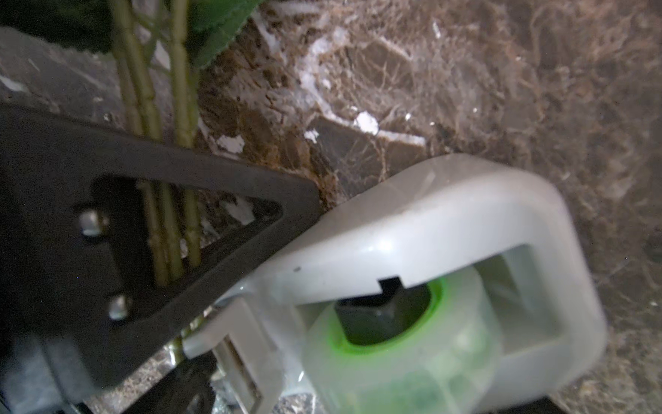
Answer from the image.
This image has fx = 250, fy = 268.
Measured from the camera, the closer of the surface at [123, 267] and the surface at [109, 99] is the surface at [123, 267].
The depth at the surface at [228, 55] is 11 centimeters.
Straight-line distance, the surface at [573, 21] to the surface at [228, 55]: 13 centimeters.
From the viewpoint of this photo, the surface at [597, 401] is 10 centimeters away.
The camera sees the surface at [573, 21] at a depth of 8 centimeters.
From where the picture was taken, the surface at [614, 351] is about 10 centimeters away.
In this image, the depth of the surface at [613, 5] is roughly 8 centimeters.
